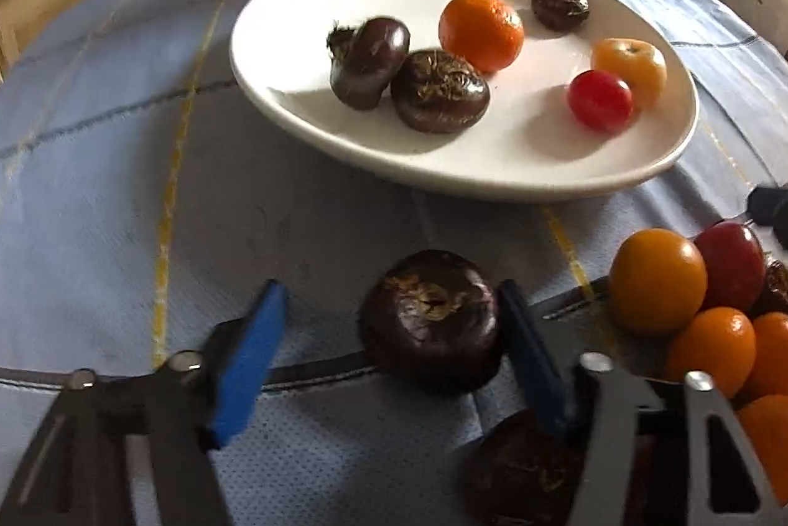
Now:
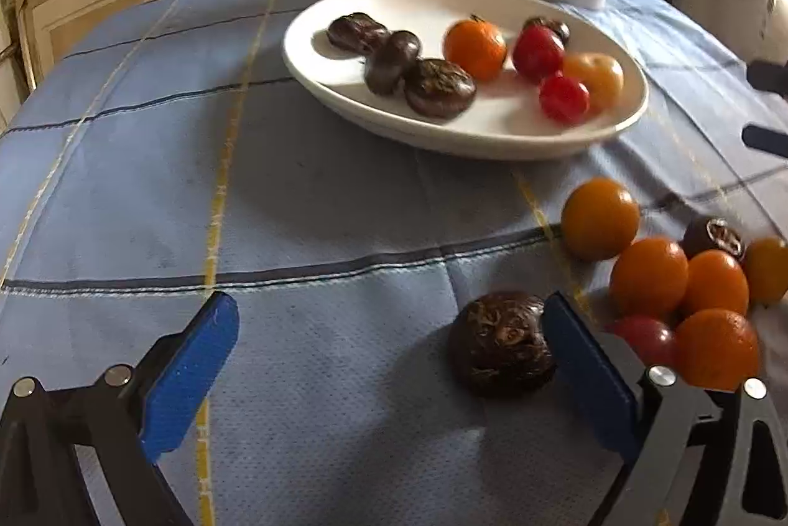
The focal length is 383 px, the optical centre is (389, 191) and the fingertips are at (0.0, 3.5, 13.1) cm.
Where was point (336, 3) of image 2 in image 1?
out of view
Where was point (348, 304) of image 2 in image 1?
[336, 421]
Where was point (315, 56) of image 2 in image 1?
[275, 47]
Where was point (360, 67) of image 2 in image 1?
[329, 66]
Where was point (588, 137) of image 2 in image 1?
[644, 171]
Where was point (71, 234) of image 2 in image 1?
[14, 306]
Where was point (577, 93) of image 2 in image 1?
[617, 95]
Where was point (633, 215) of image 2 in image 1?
[698, 277]
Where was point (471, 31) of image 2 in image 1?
[478, 10]
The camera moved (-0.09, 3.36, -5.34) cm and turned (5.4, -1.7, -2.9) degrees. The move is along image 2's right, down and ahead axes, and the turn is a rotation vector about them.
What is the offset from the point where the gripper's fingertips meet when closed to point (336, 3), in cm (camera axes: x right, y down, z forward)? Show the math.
Match in image 1: out of view, so can't triangulate
Estimated depth ≈ 29.0 cm
Right of the camera ≈ -4.4 cm
Down from the camera ≈ -15.6 cm
Offset = (right, down, depth) - fingertips = (-4.4, -15.6, 29.0) - (0.0, 3.5, 13.1) = (-4.4, -19.1, 15.9) cm
Between the fingers? no
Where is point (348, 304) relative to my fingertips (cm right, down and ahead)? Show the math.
Match in image 1: (336, 421)
Lens distortion: too large to triangulate
Estimated depth ≈ 14.8 cm
Right of the camera = (x - centre x) * depth / focal length = (348 - 389) * 14.8 / 383 = -1.6 cm
Down from the camera = (y - centre y) * depth / focal length = (304 - 191) * 14.8 / 383 = 4.4 cm
Offset = (right, down, depth) - fingertips = (-1.6, 4.4, 14.8) - (0.0, 3.5, 13.1) = (-1.6, 0.9, 1.7) cm
Between the fingers? maybe
